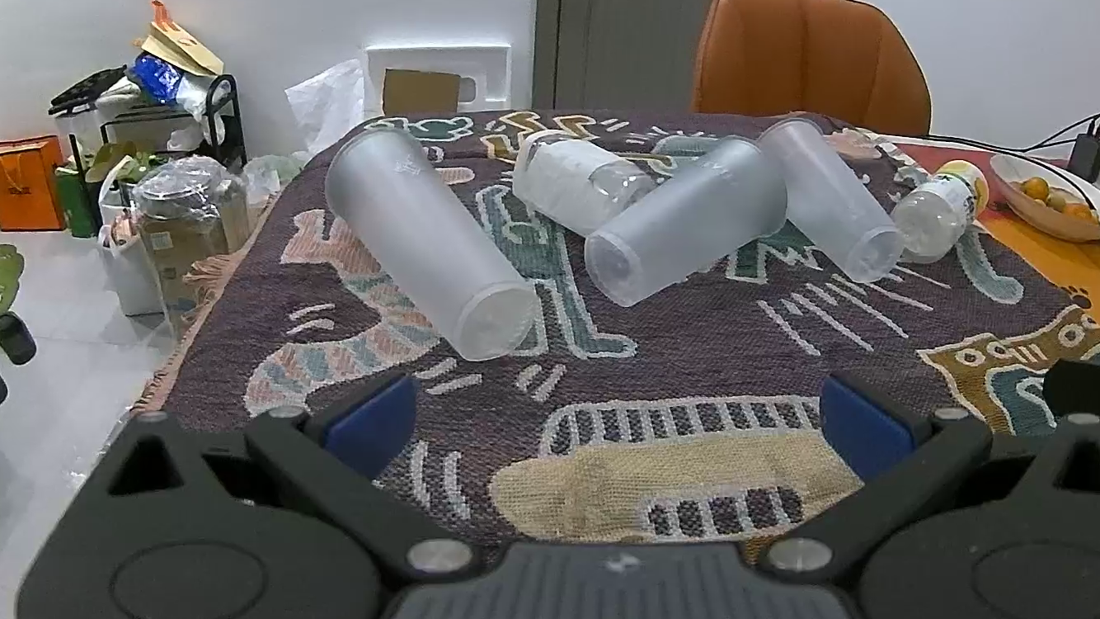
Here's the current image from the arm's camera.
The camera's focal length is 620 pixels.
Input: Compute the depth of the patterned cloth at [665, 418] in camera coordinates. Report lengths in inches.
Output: ~12.7 inches.
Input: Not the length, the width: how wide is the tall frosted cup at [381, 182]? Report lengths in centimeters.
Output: ~6.3 centimeters.
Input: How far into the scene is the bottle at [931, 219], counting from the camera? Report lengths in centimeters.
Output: ~46.8 centimeters.
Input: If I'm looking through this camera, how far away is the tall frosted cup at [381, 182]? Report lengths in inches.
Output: ~15.2 inches.
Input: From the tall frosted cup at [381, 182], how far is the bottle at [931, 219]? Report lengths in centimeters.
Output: ~42.6 centimeters.
